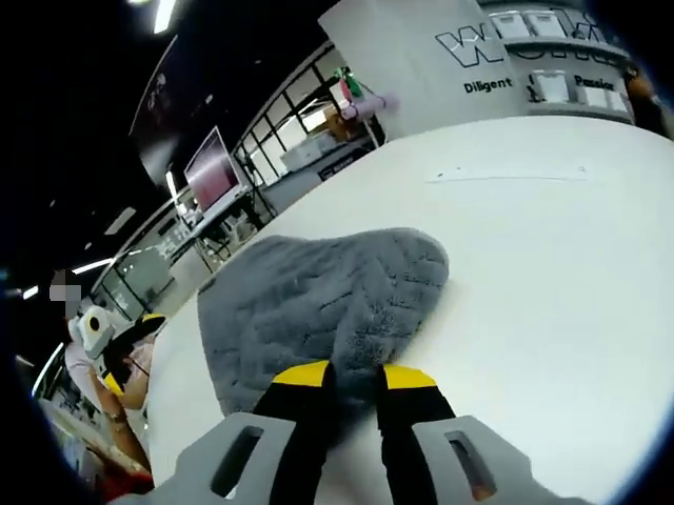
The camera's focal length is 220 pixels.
Query: Compute the depth of the surface at (367, 249) in camera coordinates. [centimeters] A rough figure will do.
Result: 14 cm
Query: Camera distance of the surface at (430, 127) (centimeters)? A rough figure will do.
Result: 207 cm
Query: Estimate the camera's range to the surface at (173, 225). [centimeters] A rough figure will do.
Result: 452 cm
Query: Is the surface at (325, 109) nearer the camera than the surface at (369, 132), or is it the reverse?
Result: the surface at (369, 132)
Query: I'd like the distance from the camera to the surface at (175, 203). [centimeters] A rough figure will do.
Result: 447 cm
Query: please estimate depth for the surface at (380, 82)
[centimeters] A rough figure will do.
Result: 190 cm
